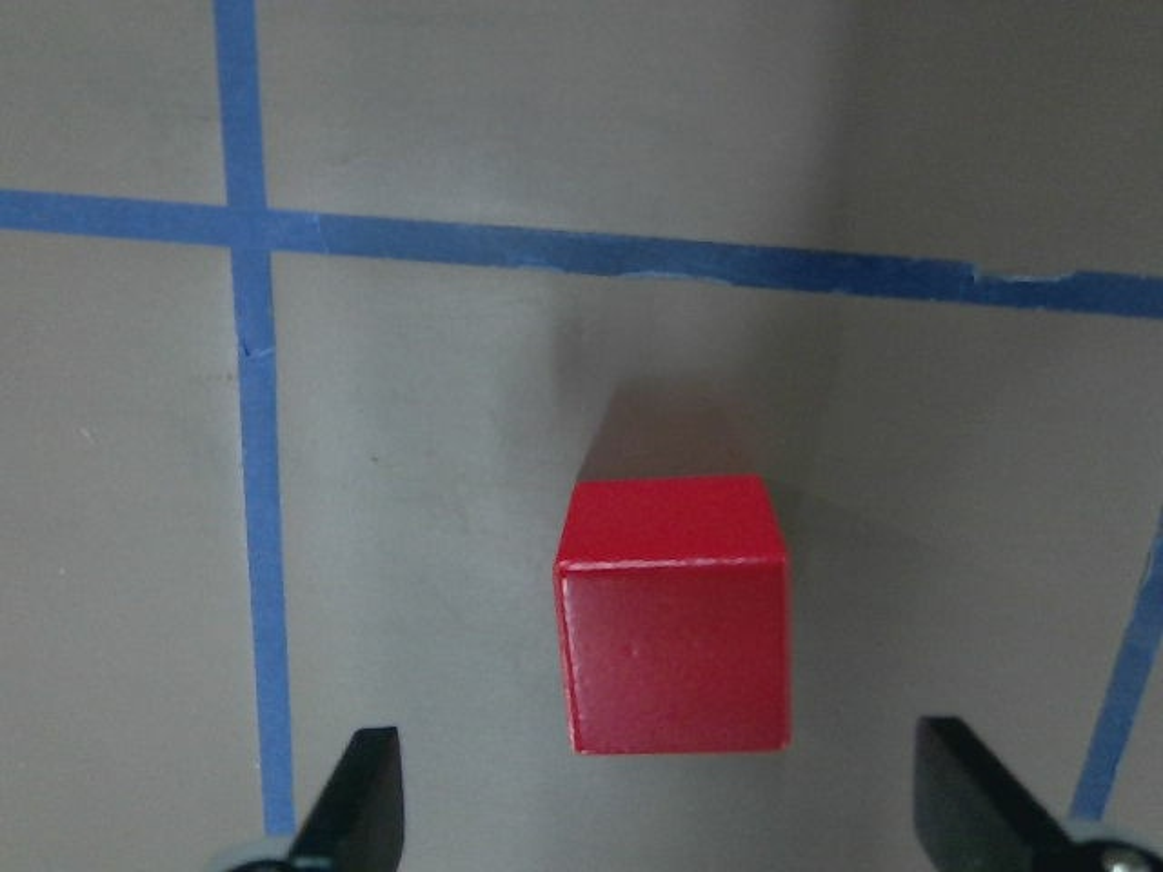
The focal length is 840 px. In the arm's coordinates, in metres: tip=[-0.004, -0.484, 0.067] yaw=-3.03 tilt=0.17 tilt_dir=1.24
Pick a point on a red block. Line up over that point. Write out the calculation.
Red block: at (673, 564)
Spot straight below the gripper: (652, 680)
Error right in the picture ~ 0.005 m
Error up in the picture ~ 0.027 m
Picture right, in the arm's axes = (cos(yaw), sin(yaw)) = (cos(-3.03), sin(-3.03)) = (-0.994, -0.111)
Picture up, in the arm's axes = (-sin(yaw), cos(yaw)) = (0.111, -0.994)
Move = error right * picture right + error up * picture up = 0.005 * (-0.994, -0.111) + 0.027 * (0.111, -0.994) = (-0.002, -0.027) m
Goal = tip + move = (-0.004, -0.484) + (-0.002, -0.027) = (-0.006, -0.511) m
Distance to move = sqrt((-0.002)**2 + (-0.027)**2) = 0.027 m
Lined up before moving (within 0.02 m)? 0.027 >= 0.02, so no
